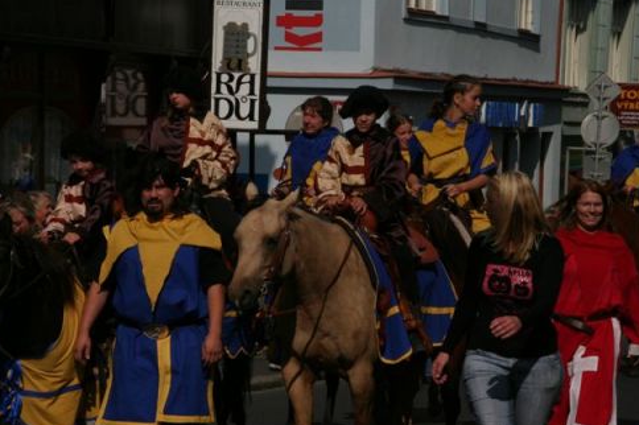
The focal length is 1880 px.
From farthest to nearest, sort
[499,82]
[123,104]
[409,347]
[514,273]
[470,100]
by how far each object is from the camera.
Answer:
[499,82]
[123,104]
[470,100]
[409,347]
[514,273]

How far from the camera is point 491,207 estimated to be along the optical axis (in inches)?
371

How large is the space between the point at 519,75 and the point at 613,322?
27.4m

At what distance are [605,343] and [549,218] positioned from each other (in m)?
1.29

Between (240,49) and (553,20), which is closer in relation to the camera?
(240,49)

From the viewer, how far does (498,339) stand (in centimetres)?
927

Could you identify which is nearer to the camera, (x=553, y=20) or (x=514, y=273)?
(x=514, y=273)

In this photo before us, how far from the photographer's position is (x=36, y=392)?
10.6 m

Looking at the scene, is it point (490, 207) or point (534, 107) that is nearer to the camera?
point (490, 207)

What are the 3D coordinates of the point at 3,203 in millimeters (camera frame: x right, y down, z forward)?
(-1913, -52, 11342)

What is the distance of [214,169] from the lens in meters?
12.6

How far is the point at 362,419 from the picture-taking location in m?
11.1

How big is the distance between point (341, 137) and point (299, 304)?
4.85ft

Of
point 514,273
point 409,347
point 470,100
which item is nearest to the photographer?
point 514,273

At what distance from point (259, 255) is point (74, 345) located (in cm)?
123

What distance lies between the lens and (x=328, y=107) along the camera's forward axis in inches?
510

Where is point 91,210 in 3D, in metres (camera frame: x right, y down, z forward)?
(-1.42, -0.01, 11.73)

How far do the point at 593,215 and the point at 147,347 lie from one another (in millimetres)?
3387

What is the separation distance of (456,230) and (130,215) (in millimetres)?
4126

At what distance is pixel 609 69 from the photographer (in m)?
46.0

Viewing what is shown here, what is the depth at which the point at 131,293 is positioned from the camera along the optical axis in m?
9.34

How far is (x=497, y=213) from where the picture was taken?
30.7ft

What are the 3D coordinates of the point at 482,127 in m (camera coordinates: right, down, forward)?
(1.21, -0.63, 14.01)
